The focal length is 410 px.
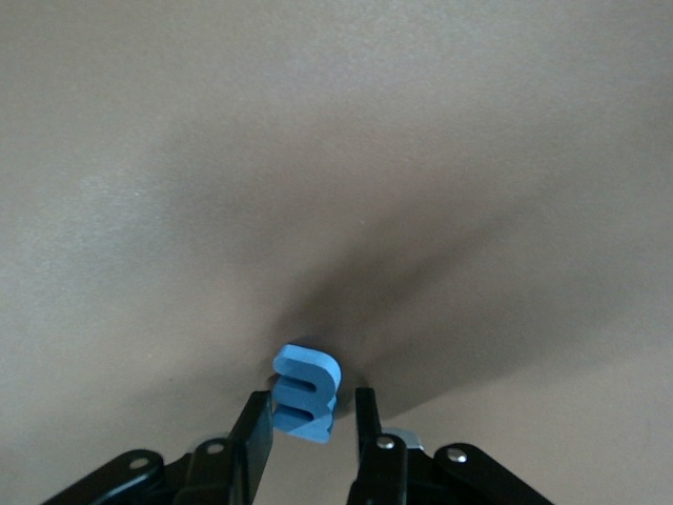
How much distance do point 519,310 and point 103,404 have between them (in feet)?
0.55

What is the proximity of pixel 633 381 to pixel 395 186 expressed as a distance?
113mm

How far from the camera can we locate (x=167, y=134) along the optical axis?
0.12 meters

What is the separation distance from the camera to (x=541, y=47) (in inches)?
4.25

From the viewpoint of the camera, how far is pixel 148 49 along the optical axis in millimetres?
115

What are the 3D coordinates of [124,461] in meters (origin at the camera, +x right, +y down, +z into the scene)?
(-0.057, 0.054, 0.108)

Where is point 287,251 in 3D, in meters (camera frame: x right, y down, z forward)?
(-0.017, -0.002, 0.136)

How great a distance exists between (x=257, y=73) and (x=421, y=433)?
0.14m

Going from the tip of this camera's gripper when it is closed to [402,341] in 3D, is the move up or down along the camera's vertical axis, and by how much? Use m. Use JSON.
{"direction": "up", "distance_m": 0.032}

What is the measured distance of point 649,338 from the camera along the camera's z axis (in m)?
0.14

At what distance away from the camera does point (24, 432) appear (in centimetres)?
17.7

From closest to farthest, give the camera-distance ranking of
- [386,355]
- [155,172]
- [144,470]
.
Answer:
[144,470], [155,172], [386,355]

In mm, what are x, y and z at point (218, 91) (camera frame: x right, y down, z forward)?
(-35, -48, 118)

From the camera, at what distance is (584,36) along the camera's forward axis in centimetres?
10.6

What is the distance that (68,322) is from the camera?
153mm

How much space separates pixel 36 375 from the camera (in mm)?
164

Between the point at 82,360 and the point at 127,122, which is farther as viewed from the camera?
the point at 82,360

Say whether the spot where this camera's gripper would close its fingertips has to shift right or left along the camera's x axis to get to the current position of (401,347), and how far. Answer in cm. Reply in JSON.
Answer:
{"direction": "right", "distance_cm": 3.2}

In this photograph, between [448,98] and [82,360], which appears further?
[82,360]

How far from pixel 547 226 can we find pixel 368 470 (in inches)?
3.49

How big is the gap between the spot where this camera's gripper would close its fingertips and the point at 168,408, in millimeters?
60

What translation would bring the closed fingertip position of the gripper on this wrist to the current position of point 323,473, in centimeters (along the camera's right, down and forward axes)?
(0.3, 3.1, 1.0)

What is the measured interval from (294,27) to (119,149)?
2.58 inches

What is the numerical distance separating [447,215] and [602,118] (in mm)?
50

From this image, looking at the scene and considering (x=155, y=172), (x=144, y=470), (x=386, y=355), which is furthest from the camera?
(x=386, y=355)

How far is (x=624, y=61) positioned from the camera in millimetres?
108

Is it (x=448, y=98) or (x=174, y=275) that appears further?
(x=174, y=275)
